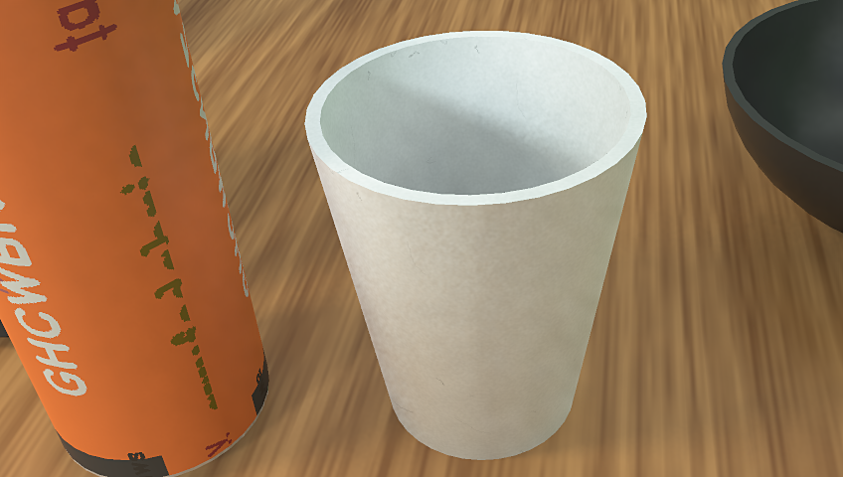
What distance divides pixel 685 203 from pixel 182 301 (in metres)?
0.170

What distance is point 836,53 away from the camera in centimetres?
30.5

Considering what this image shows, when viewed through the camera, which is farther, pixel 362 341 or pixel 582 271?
pixel 362 341

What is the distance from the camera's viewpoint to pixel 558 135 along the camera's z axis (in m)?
0.203

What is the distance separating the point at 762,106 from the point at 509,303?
16.4 centimetres

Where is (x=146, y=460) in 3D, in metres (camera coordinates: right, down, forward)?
(-0.063, 0.051, 0.200)

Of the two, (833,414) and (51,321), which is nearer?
(51,321)

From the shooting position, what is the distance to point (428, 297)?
169 mm

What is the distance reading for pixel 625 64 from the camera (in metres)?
0.357

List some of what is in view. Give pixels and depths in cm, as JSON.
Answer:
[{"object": "cup", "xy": [485, 263], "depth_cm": 16.0}]

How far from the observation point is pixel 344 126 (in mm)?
190

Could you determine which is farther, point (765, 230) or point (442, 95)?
point (765, 230)

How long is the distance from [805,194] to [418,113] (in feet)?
0.364

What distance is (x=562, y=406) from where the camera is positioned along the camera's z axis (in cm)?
20.7

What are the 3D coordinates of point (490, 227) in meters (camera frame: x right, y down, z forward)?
(0.012, -0.002, 0.153)

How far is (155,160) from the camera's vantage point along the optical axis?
16.2cm

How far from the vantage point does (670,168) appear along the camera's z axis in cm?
29.8

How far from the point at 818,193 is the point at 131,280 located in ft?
0.570
